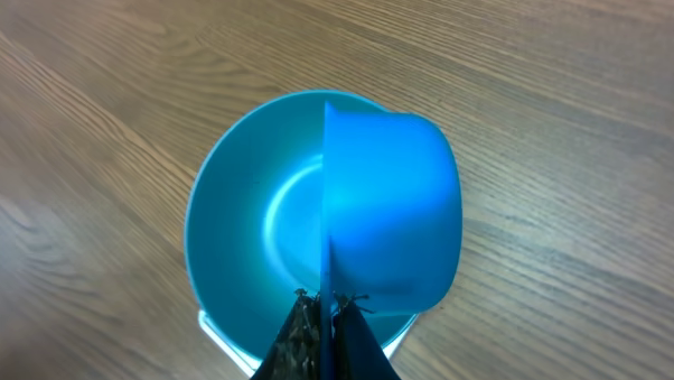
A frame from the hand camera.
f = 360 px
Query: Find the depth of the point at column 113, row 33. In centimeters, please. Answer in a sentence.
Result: The camera is separated from the point at column 113, row 33 by 45.6 centimeters.
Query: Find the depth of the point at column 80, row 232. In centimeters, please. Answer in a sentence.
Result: The camera is separated from the point at column 80, row 232 by 40.5 centimeters.
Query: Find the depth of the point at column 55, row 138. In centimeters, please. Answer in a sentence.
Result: The camera is separated from the point at column 55, row 138 by 44.9 centimeters.
